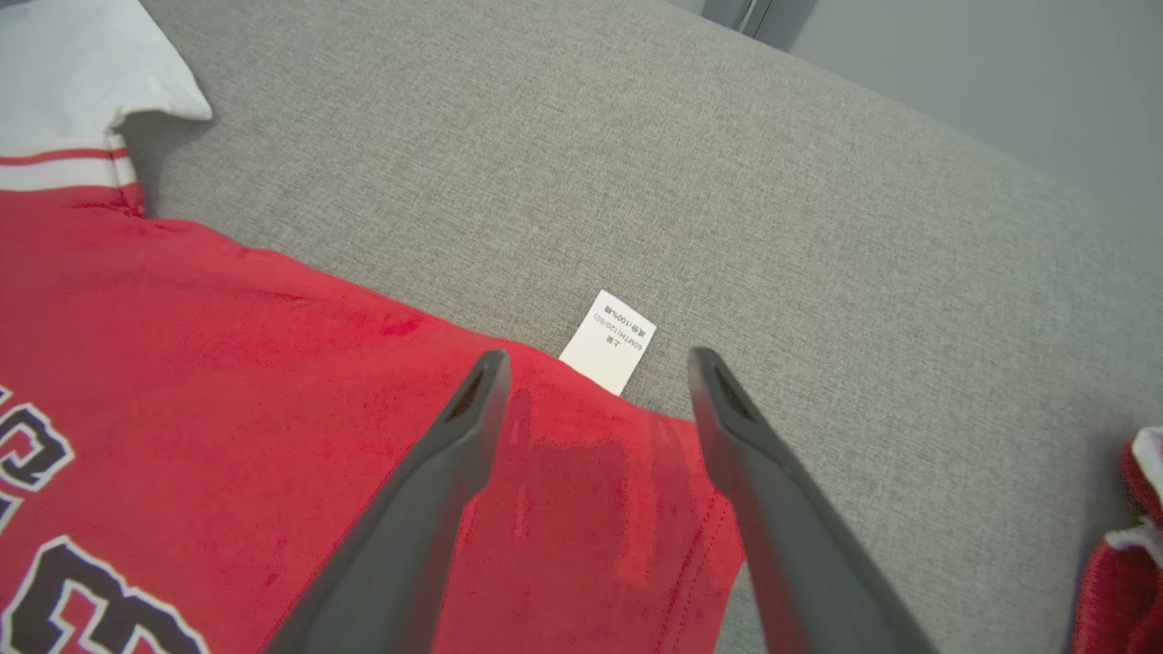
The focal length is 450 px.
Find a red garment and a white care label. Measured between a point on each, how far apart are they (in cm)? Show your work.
Red garment: pixel (228, 384), depth ≈ 15.2 cm
White care label: pixel (603, 351), depth ≈ 16.2 cm
Gap in the image plane ≈ 13.0 cm
Depth gap = 16.2 - 15.2 = 1.0 cm
Total distance = √(gap in the image plane² + depth gap²) = √(13.0² + 1.0²) = 13.0 cm
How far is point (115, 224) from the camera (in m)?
0.160
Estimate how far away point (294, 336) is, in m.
0.159
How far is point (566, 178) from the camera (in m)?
0.194
